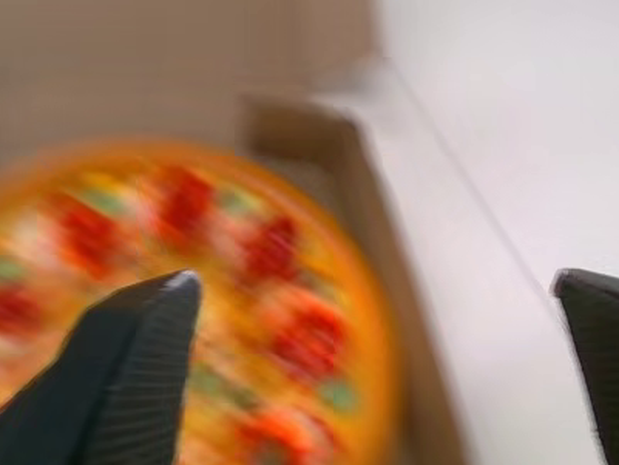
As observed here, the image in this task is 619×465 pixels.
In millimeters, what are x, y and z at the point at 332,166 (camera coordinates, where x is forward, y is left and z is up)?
(297, -12, 33)

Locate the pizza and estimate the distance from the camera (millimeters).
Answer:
(255, 322), 229 millimeters

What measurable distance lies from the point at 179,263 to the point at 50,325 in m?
0.050

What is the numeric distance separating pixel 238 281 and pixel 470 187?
143 millimetres

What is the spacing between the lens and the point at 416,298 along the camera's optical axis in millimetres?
248

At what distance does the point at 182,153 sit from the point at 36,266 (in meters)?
0.071

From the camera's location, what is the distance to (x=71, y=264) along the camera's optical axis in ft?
0.750

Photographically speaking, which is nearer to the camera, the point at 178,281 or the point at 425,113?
the point at 178,281

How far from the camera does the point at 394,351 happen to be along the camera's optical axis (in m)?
0.247

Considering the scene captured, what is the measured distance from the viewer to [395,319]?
0.256m

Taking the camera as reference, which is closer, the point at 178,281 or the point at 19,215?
the point at 178,281

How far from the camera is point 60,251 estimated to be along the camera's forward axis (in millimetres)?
230

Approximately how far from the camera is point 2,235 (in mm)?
228

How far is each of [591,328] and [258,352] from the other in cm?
15.1

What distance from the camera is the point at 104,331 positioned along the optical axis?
7.3 centimetres

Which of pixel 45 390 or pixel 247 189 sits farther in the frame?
pixel 247 189

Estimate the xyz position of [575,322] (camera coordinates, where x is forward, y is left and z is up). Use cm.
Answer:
(9.6, -4.3, -1.5)

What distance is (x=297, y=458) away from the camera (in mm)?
206
